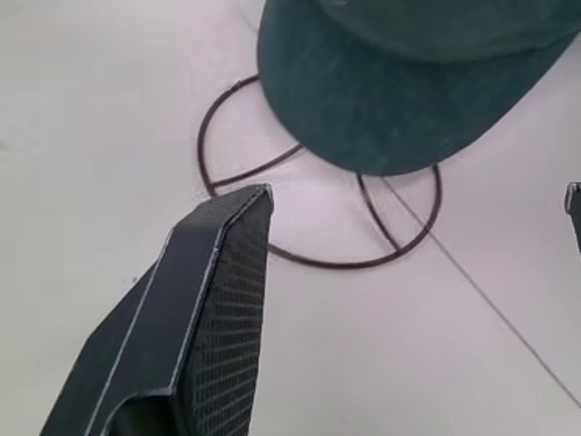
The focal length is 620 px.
Question: What depth does the camera see point 385,126 at in inches?
Answer: 13.4

Question: Which one is more distant from the lens: point 94,390 or point 307,159?
Answer: point 307,159

Question: How far is point 346,228 from me, looking through this camera in inches?
Answer: 15.0

Question: distance from camera to point 324,173 in inches?
Answer: 15.9

Question: How far is point 234,362 from where the picture was taken in inches?
Answer: 3.0

Question: Check: point 209,234 nearer than 5.5 inches to camera?
Answer: yep

Question: Estimate, in the real 3D scene, the distance from point 94,390 to point 234,362. Answer in inches.
Answer: 0.7

